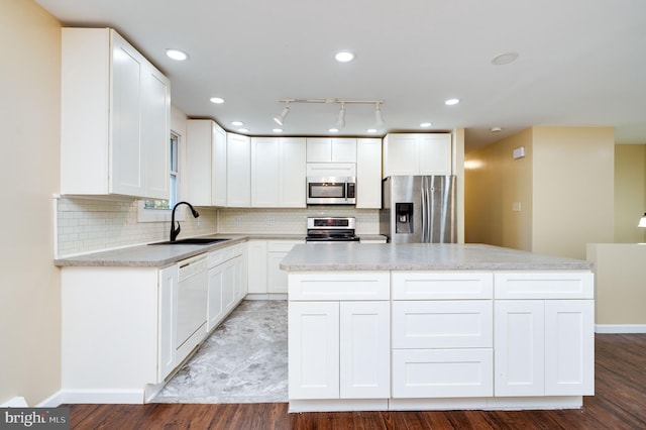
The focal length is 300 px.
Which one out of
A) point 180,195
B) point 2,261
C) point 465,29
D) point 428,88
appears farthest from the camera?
point 180,195

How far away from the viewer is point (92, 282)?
74.3 inches

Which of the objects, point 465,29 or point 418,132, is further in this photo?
point 418,132

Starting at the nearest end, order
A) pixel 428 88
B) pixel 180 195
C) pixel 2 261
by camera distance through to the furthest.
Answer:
pixel 2 261, pixel 428 88, pixel 180 195

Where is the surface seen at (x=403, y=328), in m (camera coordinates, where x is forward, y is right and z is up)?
(1.78, 0.48, -0.68)

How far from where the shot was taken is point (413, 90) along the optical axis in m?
2.78

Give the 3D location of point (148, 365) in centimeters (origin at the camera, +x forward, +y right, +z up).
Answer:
(190, -111, -97)

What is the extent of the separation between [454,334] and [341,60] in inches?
80.7

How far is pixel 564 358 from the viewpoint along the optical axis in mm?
1808

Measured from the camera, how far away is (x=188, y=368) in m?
2.32

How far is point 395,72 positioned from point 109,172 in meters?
2.21

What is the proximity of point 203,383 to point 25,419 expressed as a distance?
0.92 metres

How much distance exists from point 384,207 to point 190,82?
2907mm

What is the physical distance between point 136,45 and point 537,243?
474cm

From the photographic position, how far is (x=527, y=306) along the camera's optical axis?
180cm

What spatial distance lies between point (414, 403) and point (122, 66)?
2863mm

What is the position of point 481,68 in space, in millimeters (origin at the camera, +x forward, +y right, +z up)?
(2355, 1262, 1166)

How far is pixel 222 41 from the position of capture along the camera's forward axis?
2.01 meters

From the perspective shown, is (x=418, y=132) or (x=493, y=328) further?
(x=418, y=132)

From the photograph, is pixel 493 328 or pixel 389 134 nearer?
pixel 493 328

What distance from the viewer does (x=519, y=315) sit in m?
1.80

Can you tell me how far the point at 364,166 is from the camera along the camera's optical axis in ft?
14.3

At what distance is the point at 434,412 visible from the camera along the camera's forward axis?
5.98 feet
